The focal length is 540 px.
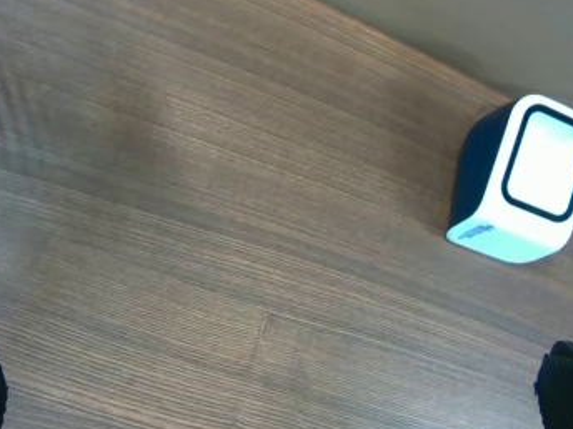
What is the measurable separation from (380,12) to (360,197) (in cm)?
17.7

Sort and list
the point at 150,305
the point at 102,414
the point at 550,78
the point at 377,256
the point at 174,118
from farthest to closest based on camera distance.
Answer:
the point at 550,78
the point at 377,256
the point at 174,118
the point at 150,305
the point at 102,414

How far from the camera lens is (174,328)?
15.05 inches

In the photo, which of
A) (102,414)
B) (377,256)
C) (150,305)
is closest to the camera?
(102,414)

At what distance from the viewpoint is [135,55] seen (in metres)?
0.419

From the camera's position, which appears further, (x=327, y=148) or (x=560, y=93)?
(x=560, y=93)

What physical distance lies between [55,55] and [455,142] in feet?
1.160

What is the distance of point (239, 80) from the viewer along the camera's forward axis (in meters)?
0.445

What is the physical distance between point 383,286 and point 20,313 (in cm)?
27.0

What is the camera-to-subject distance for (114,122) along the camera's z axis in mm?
401

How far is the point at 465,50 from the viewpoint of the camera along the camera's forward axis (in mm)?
506

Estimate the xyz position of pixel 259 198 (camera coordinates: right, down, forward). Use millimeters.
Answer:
(-22, -13, 427)

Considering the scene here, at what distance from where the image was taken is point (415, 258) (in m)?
0.462

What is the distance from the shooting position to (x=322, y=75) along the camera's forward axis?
0.473 meters

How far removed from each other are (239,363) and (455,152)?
27.5cm

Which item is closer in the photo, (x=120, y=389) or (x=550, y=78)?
(x=120, y=389)

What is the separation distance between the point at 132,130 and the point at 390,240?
22.7 centimetres

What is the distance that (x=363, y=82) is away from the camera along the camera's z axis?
0.486m

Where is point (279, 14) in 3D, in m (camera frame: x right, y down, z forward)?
(-0.007, -0.179, 0.472)

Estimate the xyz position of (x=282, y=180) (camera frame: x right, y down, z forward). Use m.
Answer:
(-0.004, -0.028, 0.437)

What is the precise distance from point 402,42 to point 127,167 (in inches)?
11.33

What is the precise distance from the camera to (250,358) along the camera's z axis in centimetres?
39.6
